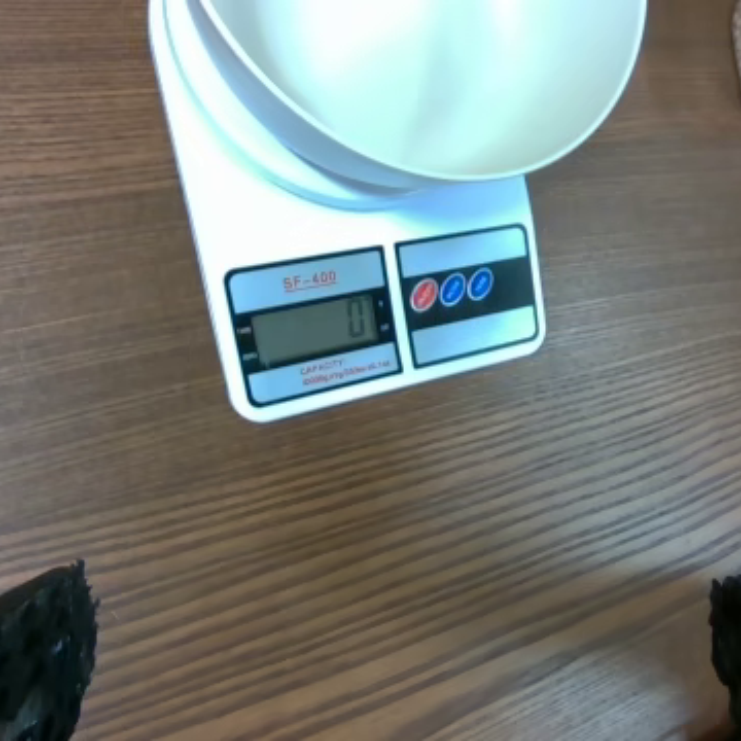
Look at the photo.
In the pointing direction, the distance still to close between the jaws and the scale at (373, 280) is 201 millimeters.
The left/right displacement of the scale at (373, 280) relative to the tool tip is 19 millimeters to the left.
